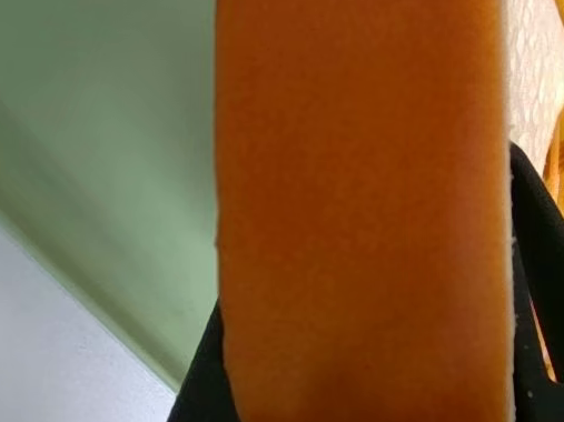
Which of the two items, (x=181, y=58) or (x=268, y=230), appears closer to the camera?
(x=268, y=230)

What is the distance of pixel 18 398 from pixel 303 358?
18.8 cm

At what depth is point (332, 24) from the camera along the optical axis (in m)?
0.05

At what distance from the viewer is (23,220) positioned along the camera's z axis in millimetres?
209

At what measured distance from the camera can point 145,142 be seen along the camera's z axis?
218 mm

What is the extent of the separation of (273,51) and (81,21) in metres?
0.17

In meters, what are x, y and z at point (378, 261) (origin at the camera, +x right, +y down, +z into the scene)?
(0.007, 0.004, 0.051)

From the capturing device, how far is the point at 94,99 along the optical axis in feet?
0.69

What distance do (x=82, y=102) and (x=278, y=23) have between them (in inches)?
6.65

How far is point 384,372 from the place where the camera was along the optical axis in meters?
0.05

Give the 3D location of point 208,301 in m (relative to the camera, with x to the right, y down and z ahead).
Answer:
(-0.023, 0.029, 0.235)

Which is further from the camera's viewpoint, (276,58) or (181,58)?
(181,58)

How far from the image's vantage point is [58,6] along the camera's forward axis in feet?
0.67

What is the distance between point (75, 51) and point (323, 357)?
17.4cm

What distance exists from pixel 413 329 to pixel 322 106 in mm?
17

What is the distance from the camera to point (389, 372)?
5.2cm

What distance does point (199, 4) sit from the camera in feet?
0.71

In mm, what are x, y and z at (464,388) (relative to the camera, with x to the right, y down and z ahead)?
(13, 13, 52)

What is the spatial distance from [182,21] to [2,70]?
5.2 centimetres

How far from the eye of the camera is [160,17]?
0.21m
